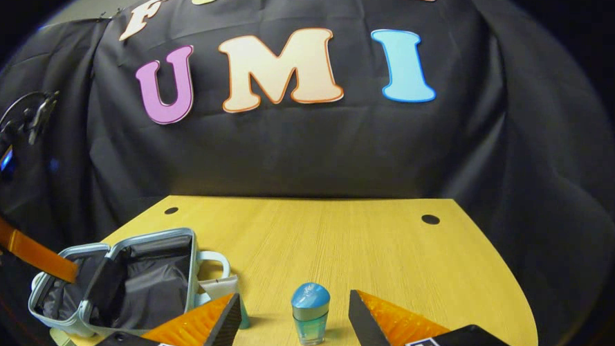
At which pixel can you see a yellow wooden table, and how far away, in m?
(334, 250), 0.469 m

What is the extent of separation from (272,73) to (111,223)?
3.585 ft

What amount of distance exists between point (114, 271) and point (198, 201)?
488mm

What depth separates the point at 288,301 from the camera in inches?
12.63

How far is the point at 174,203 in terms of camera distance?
763mm

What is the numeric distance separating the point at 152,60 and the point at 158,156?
1.517 ft

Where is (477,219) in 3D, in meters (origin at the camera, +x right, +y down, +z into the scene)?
(0.756, 0.191, 0.756)

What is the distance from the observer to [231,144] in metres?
0.708

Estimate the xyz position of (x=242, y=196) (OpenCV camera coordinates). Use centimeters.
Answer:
(-23.7, 9.5, 78.6)

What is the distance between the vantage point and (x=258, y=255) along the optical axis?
1.498 feet

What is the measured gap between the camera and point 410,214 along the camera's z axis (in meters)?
0.612

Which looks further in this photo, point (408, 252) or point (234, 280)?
point (408, 252)

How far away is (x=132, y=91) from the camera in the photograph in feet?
2.169

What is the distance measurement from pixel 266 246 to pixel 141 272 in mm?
311

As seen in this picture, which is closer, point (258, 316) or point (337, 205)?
point (258, 316)

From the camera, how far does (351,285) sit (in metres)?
0.355

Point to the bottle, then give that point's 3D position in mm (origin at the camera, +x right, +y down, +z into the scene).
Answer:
(310, 313), at (6, 159, 183)

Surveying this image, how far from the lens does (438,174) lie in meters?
0.704

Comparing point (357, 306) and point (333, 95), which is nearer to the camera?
point (357, 306)
